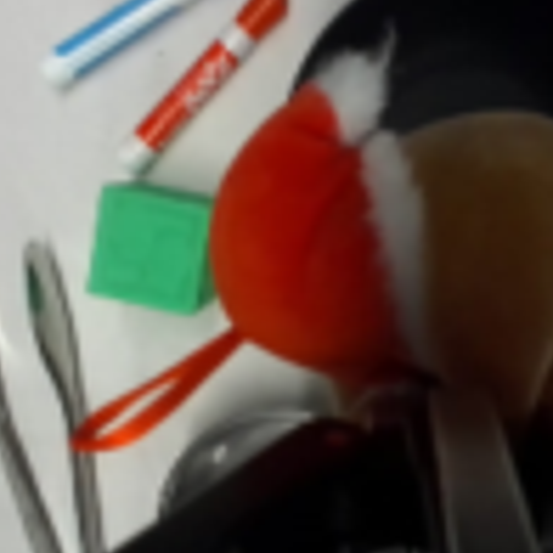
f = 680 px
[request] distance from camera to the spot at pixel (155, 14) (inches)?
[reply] 14.3
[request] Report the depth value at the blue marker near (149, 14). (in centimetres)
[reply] 36.3
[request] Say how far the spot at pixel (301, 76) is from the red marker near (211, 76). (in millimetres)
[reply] 69
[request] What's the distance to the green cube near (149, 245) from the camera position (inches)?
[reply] 13.6
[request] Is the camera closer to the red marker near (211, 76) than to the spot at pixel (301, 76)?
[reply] No
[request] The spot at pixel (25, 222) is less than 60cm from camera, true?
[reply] Yes
